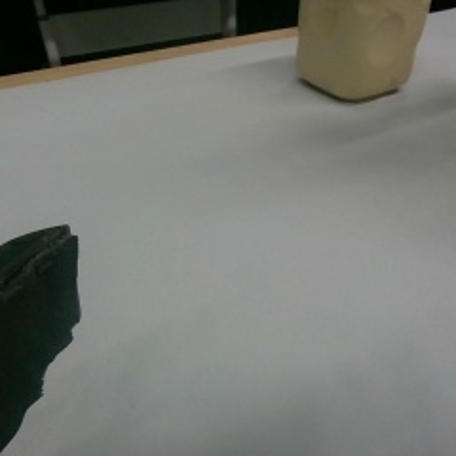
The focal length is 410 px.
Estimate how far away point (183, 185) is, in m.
0.252
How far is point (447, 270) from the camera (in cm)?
19.9
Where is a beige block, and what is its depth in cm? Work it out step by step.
Location: (360, 42)
Endpoints: (297, 51), (415, 51)
Span in pixels = 415 - 297 = 118 px
Physical span ≈ 9.7 cm
Distance from the camera = focal length · physical span / span in pixels = 410 · 9.7 / 118 = 33.7 cm
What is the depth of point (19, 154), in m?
0.280
